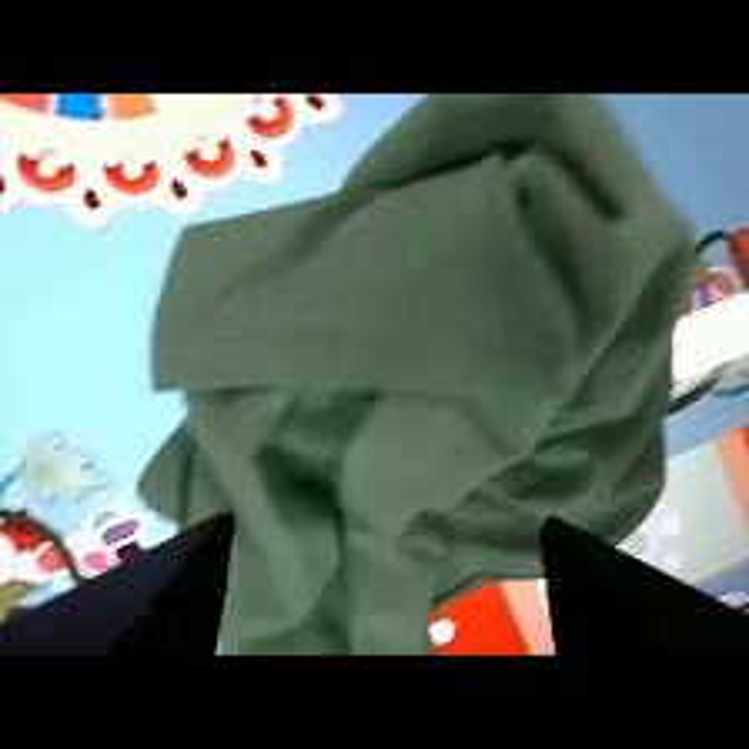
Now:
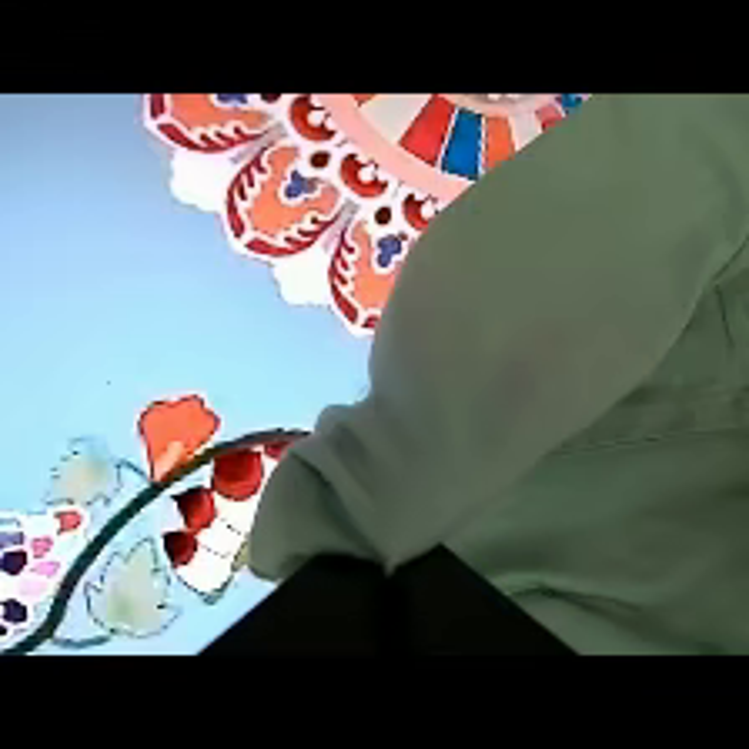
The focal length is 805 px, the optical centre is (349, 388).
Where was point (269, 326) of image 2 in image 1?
out of view
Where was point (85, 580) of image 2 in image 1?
out of view
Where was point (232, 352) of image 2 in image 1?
out of view
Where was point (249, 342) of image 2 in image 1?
out of view
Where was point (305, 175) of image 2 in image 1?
out of view
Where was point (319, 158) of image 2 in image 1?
out of view
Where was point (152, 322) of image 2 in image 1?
out of view
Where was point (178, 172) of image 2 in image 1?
out of view
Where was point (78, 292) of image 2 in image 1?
out of view
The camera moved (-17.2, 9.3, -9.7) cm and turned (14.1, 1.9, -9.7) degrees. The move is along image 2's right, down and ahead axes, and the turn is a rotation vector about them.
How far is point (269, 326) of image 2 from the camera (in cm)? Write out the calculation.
In image 1: out of view, so can't triangulate
Estimated depth ≈ 44.2 cm
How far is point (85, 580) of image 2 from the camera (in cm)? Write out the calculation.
In image 1: out of view, so can't triangulate
Estimated depth ≈ 40.6 cm
